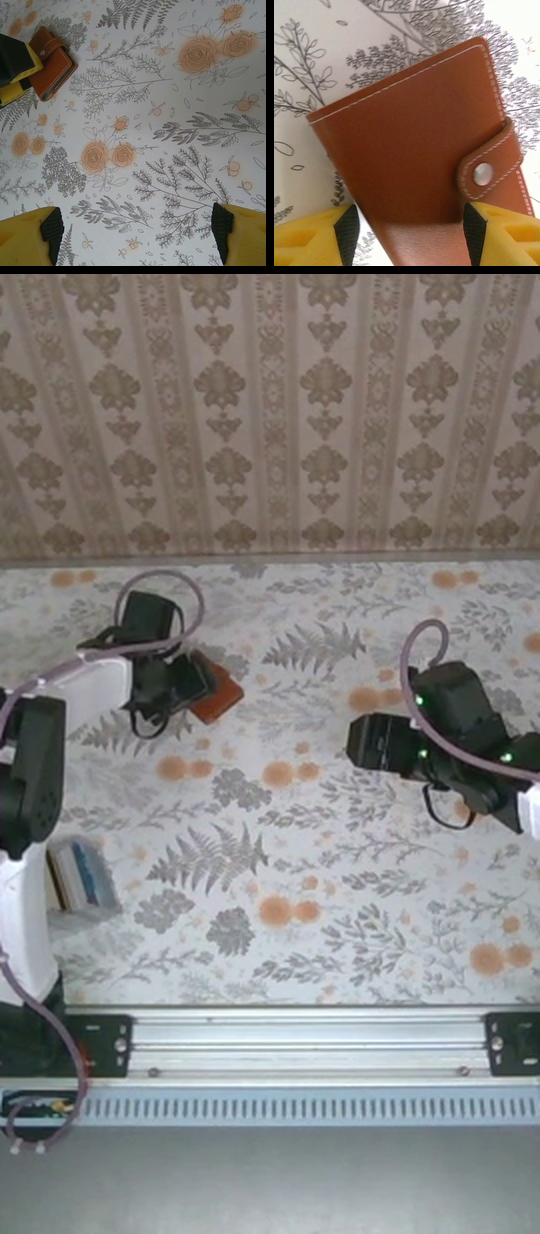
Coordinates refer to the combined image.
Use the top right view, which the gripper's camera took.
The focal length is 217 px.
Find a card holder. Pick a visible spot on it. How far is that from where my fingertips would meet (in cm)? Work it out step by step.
Where the fingertips would meet: at (410, 212), depth ≈ 9.4 cm
Card holder: at (410, 155), depth ≈ 8.2 cm
Ahead = object depth - fingertip depth = 8.2 - 9.4 = -1.2 cm
Right of the fingertips ≈ 0.0 cm
Down from the fingertips ≈ -2.6 cm
Distance = sqrt(ahead^2 + right^2 + down^2) = sqrt((-1.2)^2 + 0.0^2 + (-2.6)^2) = 2.9 cm
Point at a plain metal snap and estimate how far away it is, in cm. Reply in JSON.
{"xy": [482, 173], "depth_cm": 9.0}
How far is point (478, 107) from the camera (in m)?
0.09
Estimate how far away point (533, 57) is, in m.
0.12
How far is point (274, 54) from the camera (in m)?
0.08
